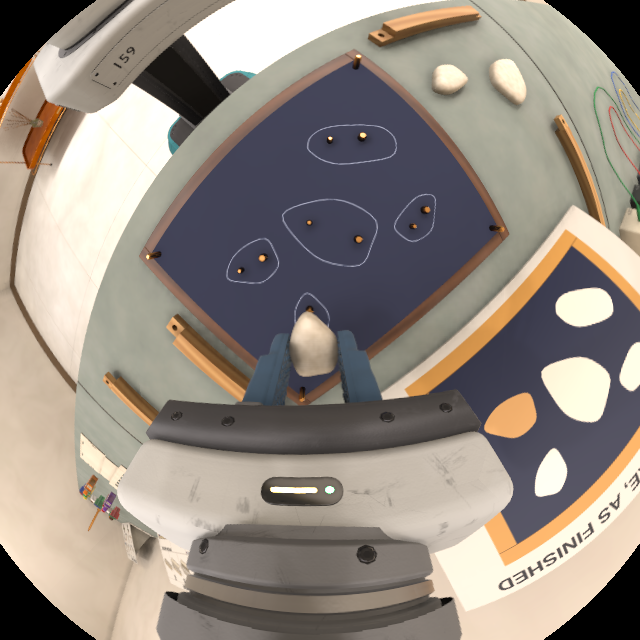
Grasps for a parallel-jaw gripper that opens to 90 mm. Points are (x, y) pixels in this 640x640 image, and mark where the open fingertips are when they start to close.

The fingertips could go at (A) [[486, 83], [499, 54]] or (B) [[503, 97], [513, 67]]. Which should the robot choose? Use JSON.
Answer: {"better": "B", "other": "slips"}

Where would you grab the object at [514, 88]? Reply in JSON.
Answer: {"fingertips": [[481, 62], [528, 98]]}

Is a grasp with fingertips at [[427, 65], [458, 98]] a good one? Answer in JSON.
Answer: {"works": true}

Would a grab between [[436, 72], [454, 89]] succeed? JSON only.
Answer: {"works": false, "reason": "too_narrow"}

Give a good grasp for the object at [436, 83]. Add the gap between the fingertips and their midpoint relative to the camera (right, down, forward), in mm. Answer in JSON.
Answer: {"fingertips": [[425, 64], [462, 99]], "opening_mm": 53, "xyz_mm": [128, -245, 125]}

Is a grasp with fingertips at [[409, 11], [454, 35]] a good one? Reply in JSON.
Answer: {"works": true}

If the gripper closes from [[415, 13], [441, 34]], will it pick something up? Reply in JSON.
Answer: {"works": true}

